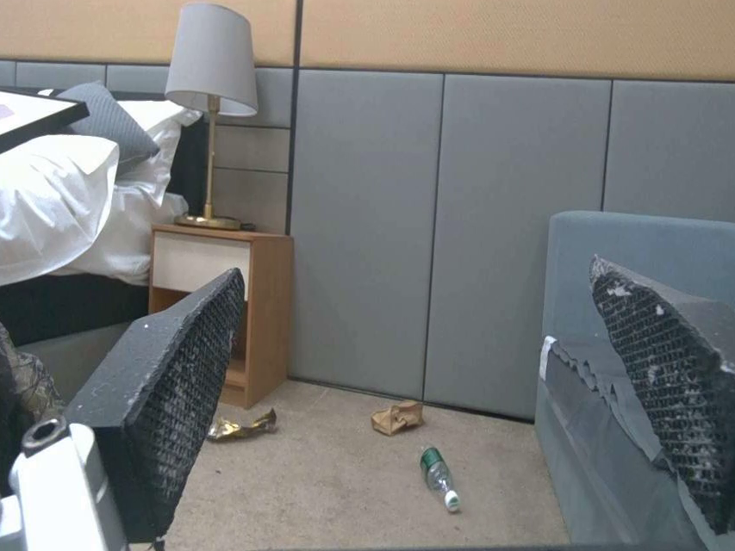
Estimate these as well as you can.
Q1. Distance of the surface at (373,441) from camera < 3 m?
A1. Yes

Q2. How far would I have to move to get from the surface at (84,103) to the surface at (373,441) in a straight line? Measure in m. Leave out the unit.
A2. 1.06

Q3. Has the surface at (350,410) got more than 1 m of space between it and the camera?
A3. Yes

Q4. What's the range from the camera to the surface at (548,178)? Measure in m. Leave out the unit.
A4. 1.24

Q5. Where along the depth axis is the surface at (597,4), counting from the camera? Measure in m. Leave out the unit.
A5. 1.18

Q6. From the camera's point of view, is the surface at (84,103) or the surface at (92,7) farther away?
A6. surface at (92,7)

Q7. Tell me how far into the scene the surface at (323,266) sits, measured from the camera. Measure in m. Leave out the unit.
A7. 1.47

Q8. how far between the surface at (597,4) and the surface at (548,178)
Measure in m. Leave out the unit.
A8. 0.40

